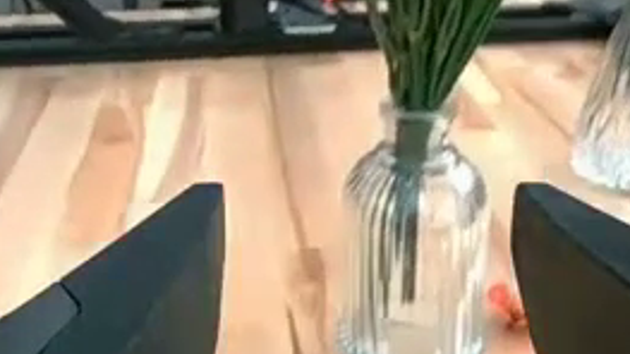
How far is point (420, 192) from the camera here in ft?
0.999

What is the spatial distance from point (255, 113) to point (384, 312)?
1.040ft

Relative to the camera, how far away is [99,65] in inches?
28.68

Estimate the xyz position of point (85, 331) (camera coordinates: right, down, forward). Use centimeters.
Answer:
(-1.9, 1.3, 6.6)

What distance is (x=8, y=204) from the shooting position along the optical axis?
49.1cm

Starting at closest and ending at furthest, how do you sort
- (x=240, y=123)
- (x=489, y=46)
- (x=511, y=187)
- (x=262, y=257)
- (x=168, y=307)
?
(x=168, y=307), (x=262, y=257), (x=511, y=187), (x=240, y=123), (x=489, y=46)

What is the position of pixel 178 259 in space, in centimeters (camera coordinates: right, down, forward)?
(-1.4, 0.8, 8.0)

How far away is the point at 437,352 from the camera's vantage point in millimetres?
338

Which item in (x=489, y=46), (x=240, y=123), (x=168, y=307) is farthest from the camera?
(x=489, y=46)

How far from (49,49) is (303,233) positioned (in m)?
0.403

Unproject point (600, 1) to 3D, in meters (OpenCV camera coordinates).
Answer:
(0.315, -0.195, 0.839)

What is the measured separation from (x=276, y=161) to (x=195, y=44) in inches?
9.78

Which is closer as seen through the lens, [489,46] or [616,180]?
[616,180]

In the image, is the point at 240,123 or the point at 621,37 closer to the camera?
the point at 621,37

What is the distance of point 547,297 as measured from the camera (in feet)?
0.313

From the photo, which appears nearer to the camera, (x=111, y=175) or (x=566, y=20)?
(x=111, y=175)

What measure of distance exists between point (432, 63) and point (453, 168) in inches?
1.81

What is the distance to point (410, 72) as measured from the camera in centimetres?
28.9

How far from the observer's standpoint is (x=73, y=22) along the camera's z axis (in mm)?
727

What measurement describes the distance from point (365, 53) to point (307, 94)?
0.122 metres

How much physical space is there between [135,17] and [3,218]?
0.363 meters

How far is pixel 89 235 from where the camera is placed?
45.8cm

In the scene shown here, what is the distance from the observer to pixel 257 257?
43.6cm
